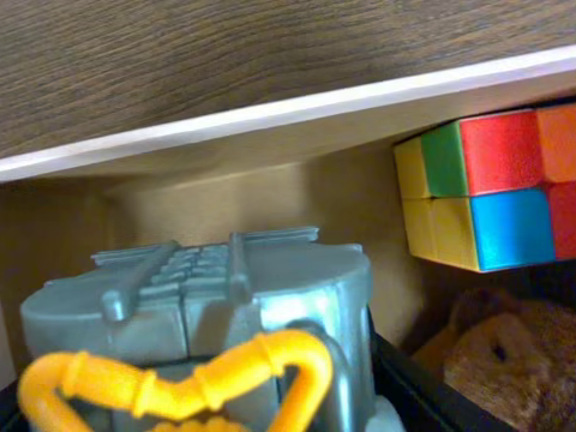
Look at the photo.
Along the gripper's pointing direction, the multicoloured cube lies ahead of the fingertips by 4.3 cm.
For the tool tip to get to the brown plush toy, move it 7.5 cm to the right, 0.2 cm down and 0.1 cm back.
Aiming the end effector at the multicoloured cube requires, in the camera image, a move up.
